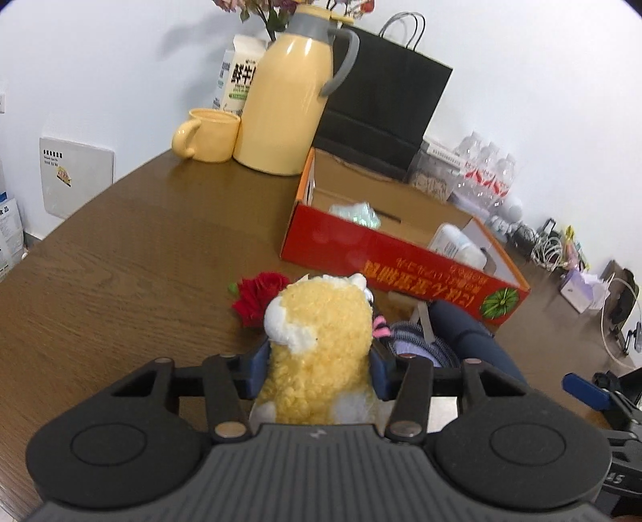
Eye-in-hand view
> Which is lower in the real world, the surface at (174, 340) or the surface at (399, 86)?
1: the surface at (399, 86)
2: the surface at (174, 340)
2: the surface at (174, 340)
